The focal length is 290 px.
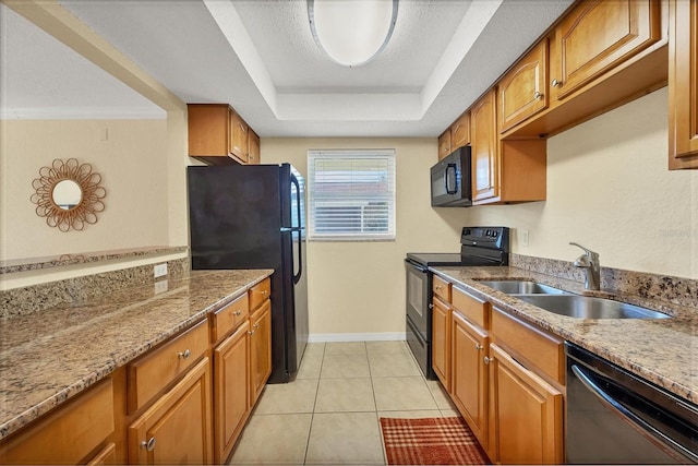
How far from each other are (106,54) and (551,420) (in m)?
2.55

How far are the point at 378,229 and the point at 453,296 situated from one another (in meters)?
1.41

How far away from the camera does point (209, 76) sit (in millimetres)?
1851

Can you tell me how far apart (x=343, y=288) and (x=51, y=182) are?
319 cm

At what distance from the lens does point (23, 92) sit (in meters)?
2.66

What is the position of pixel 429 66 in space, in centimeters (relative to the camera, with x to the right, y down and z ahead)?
(62, -129, 226)

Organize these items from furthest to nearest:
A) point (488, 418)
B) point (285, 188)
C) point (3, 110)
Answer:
point (3, 110), point (285, 188), point (488, 418)

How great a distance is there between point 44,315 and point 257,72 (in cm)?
179

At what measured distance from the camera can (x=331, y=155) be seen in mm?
3156

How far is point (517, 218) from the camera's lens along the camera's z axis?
2.31 metres

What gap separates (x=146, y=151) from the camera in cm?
303

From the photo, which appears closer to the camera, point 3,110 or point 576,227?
point 576,227

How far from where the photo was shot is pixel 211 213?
7.34ft

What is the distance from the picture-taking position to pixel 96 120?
303 centimetres

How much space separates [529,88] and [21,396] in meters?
2.21

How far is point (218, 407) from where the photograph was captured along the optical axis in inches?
52.9

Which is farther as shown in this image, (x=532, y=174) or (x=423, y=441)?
(x=532, y=174)

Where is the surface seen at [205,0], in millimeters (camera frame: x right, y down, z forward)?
(-614, -994, 1252)

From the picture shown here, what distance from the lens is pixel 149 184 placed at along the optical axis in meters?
3.00

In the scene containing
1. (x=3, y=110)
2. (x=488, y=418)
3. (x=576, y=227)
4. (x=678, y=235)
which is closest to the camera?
(x=678, y=235)

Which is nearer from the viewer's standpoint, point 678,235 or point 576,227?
point 678,235

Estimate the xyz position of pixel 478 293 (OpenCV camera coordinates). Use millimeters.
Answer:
(667, 310, 1510)

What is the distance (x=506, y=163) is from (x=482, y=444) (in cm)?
166
